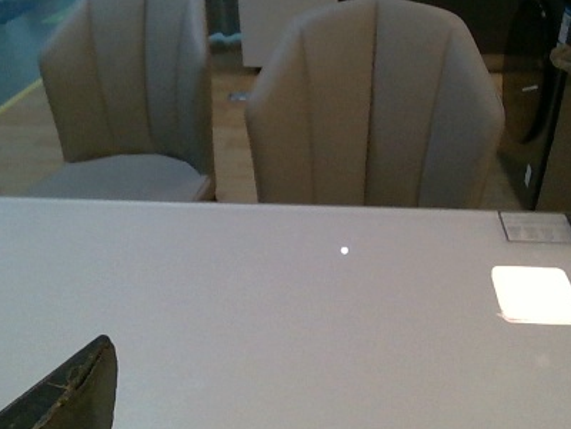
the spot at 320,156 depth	106.1 cm
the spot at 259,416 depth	51.1 cm
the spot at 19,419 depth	7.7 cm
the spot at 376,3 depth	101.5 cm
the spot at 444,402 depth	51.9 cm
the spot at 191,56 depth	129.8 cm
